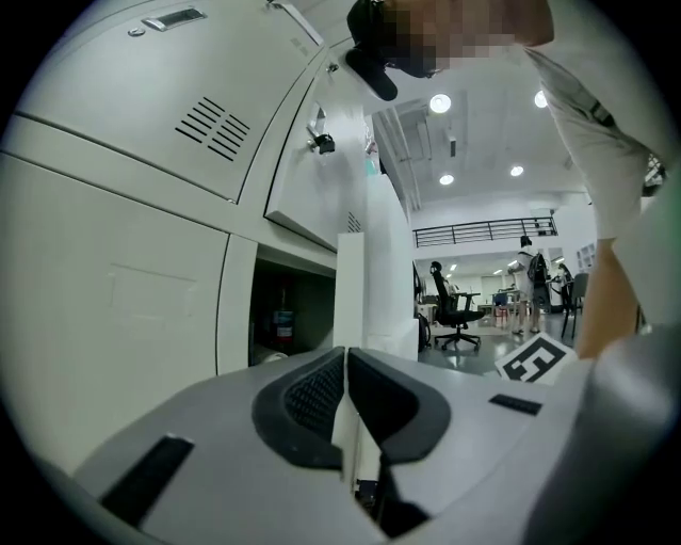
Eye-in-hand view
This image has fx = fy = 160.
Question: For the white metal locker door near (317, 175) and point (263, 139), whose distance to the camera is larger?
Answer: white metal locker door near (317, 175)

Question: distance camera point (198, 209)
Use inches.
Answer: 4.0

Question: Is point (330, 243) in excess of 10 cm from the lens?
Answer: Yes.

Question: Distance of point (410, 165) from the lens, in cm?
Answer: 420.2

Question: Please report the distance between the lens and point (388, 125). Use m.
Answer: 3.130

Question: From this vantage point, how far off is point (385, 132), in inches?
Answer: 130.4

